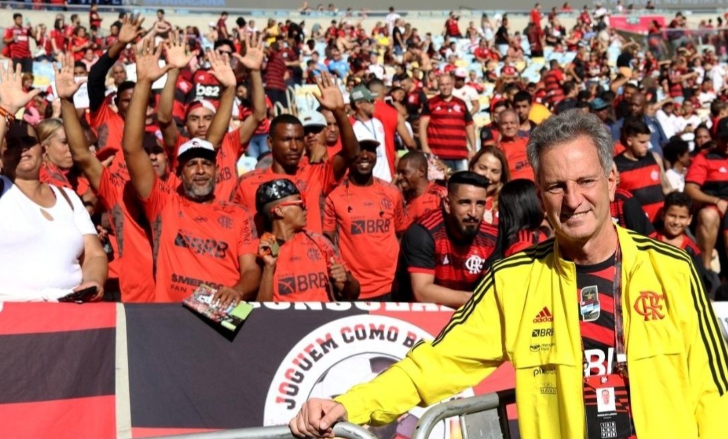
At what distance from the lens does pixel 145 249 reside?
615cm

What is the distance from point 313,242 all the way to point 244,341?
1047mm

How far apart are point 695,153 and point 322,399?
10.1 metres

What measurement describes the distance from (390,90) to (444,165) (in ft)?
19.3

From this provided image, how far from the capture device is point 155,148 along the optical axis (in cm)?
733

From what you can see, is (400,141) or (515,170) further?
(400,141)

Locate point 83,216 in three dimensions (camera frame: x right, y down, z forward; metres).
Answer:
(-1.63, -0.02, 5.66)

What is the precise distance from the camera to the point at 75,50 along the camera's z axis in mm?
21734

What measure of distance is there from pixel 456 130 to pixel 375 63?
41.9 feet

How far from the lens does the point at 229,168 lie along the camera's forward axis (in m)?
7.45

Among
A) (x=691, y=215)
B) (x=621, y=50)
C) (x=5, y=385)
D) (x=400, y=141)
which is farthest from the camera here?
(x=621, y=50)

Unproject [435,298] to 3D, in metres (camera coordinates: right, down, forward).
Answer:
(0.43, 0.48, 5.95)

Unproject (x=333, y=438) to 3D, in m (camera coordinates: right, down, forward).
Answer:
(-0.09, 0.67, 3.01)

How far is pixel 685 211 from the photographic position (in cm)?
791

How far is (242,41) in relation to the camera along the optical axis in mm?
8266

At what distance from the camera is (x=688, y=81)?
81.9ft

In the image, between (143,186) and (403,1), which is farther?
(403,1)

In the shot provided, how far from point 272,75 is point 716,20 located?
2701 centimetres

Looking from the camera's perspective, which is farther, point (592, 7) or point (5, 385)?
point (592, 7)

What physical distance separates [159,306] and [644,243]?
10.3 feet

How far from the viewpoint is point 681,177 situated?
11.1 meters

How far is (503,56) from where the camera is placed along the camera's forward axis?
1211 inches

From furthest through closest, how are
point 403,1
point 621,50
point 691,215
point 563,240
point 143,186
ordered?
point 403,1 → point 621,50 → point 691,215 → point 143,186 → point 563,240
